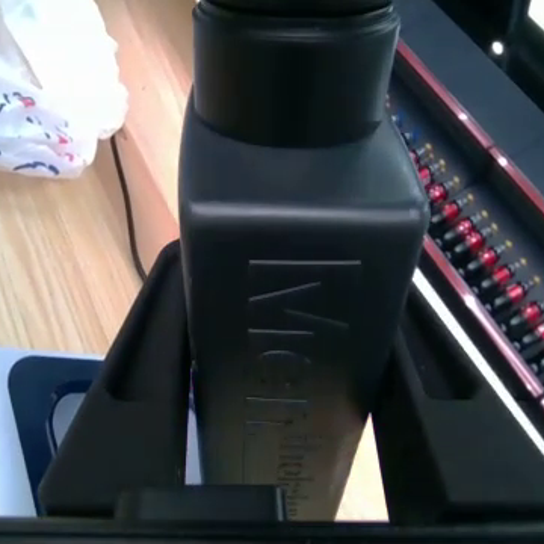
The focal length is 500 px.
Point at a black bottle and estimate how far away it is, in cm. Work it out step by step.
Location: (306, 206)
Endpoints: (184, 260), (415, 263)
Apparent size = √((415 − 184)² + (263 − 260)²) = 231 px
Real size ≈ 3.3 cm
Depth = focal length × real size ÷ apparent size = 500 × 3.3 ÷ 231 = 7.1 cm
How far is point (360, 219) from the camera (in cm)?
6.8
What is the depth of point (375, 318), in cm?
7.8
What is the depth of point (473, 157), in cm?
183.9
